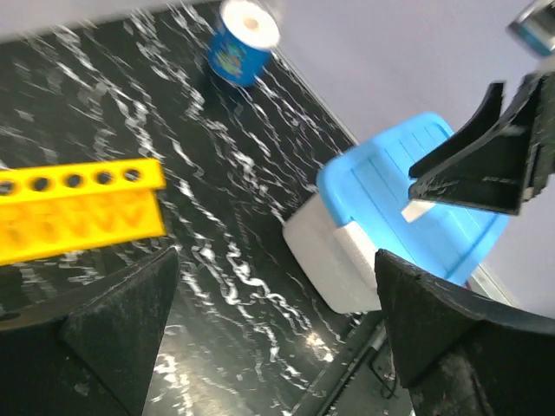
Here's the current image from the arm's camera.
The straight-line distance between the gripper tips and the blue lid is 32.7 centimeters.
Right now, the yellow rack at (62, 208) is 40.0 centimeters from the gripper tips.
